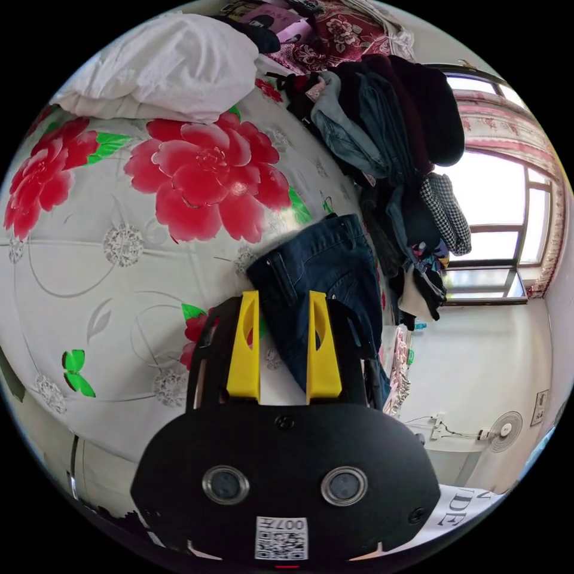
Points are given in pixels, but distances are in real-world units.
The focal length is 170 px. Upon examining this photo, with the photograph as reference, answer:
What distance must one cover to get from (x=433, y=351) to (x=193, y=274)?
274.0cm

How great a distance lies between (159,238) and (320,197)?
293 millimetres

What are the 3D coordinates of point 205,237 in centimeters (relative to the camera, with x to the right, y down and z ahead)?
(-7.9, -5.1, 14.4)

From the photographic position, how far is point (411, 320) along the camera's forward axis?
0.81 meters

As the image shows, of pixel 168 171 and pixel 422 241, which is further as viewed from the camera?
pixel 422 241

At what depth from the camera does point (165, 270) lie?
118mm

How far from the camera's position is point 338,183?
1.231ft

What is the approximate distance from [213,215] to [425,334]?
277.1 centimetres

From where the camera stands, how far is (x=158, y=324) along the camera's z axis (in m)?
0.11

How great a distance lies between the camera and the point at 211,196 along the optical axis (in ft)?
0.48

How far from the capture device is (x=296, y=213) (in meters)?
0.24

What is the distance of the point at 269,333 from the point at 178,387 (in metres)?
0.11

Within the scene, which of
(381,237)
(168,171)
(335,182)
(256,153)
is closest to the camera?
(168,171)

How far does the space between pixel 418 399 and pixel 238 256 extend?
2.71m

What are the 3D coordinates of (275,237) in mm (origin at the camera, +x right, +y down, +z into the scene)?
(-17, -69, 208)

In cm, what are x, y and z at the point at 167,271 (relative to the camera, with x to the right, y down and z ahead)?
(-10.1, -1.7, 11.8)

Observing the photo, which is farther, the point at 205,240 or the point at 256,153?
the point at 256,153

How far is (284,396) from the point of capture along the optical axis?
0.21 m

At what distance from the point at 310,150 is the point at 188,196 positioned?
302mm

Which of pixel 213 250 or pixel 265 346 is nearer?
pixel 213 250

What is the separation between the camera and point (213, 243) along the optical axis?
150mm

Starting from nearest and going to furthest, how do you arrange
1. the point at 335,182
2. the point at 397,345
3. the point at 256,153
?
the point at 256,153, the point at 335,182, the point at 397,345

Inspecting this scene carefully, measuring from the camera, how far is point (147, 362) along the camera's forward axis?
0.10 meters
